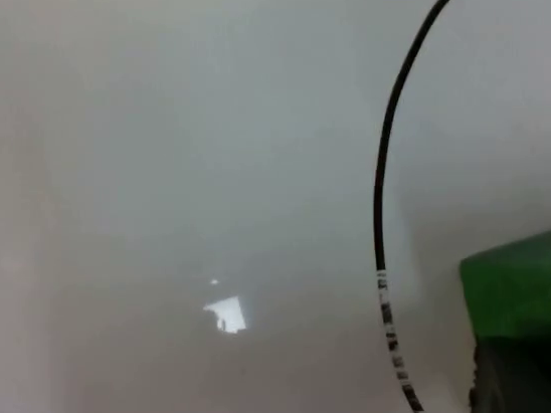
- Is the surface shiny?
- Yes, it shows a bright reflection.
- please estimate depth for the point at [329, 152]
Answer in a sentence.
- It's roughly 143 millimeters from the lens.
- How much distance separates the camera from the point at [380, 164]? Tell me briefly.
- Roughly 145 millimeters.
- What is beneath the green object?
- A dark, blackish object is just beneath it at the right edge of the view.
- What's the distance to the point at [218, 295] from the camera position? Answer in a sentence.
- The depth is 131 millimeters.
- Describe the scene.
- A smooth, shiny pale grey surface fills most of the view, with a small bright reflection on it. A thin black curved line, like a cable, runs down the right half and has pale banded markings toward its lower end. At the right edge there is a green object with something dark below it.
- Can you tell how far the point at pixel [531, 287] is from the camera? Tell me briefly.
- 120 millimeters or so.
